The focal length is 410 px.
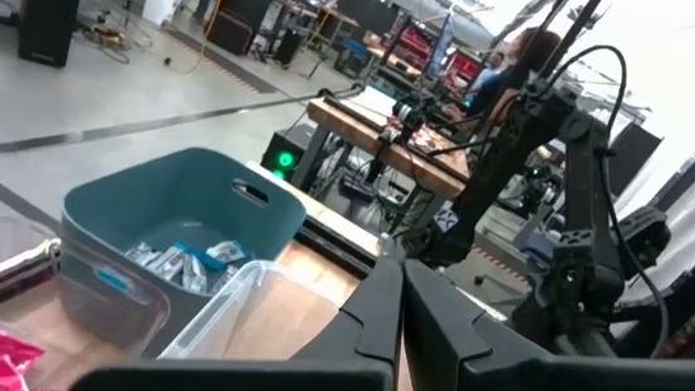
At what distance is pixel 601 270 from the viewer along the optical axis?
1.432ft

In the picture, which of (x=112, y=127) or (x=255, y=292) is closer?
(x=255, y=292)

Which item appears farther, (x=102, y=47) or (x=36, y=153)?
(x=102, y=47)

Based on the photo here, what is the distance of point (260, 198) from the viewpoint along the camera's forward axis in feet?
1.988

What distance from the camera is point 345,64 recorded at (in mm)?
5341

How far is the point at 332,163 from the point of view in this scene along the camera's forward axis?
287.5 cm

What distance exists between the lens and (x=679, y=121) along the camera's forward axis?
4.203 meters

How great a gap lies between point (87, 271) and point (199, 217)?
252 mm

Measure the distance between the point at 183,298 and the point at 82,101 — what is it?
284.8 centimetres

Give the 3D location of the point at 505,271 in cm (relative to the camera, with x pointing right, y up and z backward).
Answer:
(135.5, -65.3, -343.6)

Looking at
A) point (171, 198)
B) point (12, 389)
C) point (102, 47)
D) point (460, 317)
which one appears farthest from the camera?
point (102, 47)

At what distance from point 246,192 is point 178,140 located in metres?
2.433

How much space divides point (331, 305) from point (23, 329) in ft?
0.914

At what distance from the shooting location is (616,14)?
4233 millimetres

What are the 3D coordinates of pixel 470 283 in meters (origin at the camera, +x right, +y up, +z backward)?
(0.899, -0.642, -2.953)

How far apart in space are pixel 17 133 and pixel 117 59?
163.1 centimetres

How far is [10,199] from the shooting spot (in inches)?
67.22

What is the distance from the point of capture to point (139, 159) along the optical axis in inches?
94.84

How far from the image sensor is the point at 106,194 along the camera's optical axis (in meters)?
0.437

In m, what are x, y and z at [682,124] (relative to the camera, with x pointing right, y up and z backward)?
(3.567, 0.760, -4.198)

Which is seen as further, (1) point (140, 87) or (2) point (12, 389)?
(1) point (140, 87)

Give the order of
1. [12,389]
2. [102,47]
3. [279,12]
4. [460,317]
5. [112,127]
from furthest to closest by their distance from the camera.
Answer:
[279,12]
[102,47]
[112,127]
[12,389]
[460,317]

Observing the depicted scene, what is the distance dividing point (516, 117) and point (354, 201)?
2.272 metres
